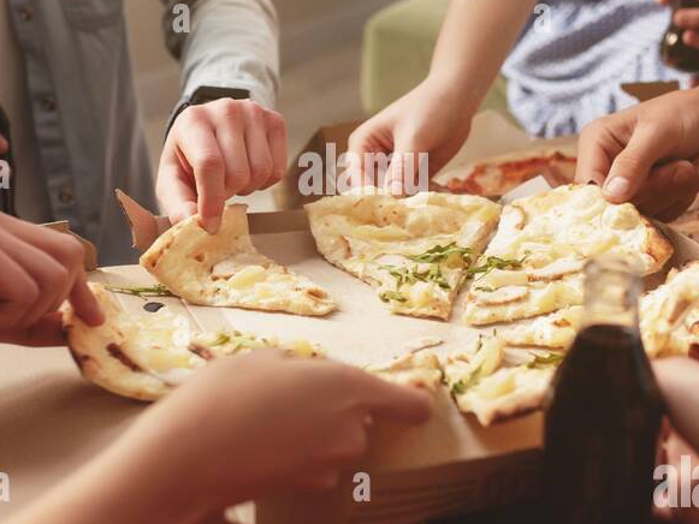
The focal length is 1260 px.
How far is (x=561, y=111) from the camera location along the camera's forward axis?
208cm

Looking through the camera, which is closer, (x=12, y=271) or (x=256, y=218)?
(x=12, y=271)

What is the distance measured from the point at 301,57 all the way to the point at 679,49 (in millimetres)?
2692

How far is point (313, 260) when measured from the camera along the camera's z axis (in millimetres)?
1336

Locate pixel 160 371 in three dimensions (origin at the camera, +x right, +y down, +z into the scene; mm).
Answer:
(-159, 93, 1066)

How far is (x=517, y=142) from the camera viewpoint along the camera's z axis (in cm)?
168

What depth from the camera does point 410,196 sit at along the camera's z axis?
1.42m

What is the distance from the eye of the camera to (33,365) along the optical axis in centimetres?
109

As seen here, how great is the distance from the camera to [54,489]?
0.73 meters

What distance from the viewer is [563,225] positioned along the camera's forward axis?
4.36ft

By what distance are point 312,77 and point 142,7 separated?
840mm

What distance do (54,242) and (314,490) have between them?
37 cm

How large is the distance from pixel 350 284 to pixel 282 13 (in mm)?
3192

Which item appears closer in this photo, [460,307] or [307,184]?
[460,307]

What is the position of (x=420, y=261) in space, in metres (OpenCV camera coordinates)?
(0.07, 0.00, 1.29)

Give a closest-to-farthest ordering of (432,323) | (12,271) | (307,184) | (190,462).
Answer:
(190,462)
(12,271)
(432,323)
(307,184)

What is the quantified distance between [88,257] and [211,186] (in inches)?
5.6

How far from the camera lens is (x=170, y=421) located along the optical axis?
0.76 m

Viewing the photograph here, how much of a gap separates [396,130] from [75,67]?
0.62 metres

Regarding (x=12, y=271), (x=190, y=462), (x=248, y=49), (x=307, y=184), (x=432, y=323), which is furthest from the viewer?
(x=248, y=49)

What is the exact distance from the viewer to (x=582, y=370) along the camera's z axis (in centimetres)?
81

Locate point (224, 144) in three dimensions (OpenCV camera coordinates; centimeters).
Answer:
(-14, -13, 136)
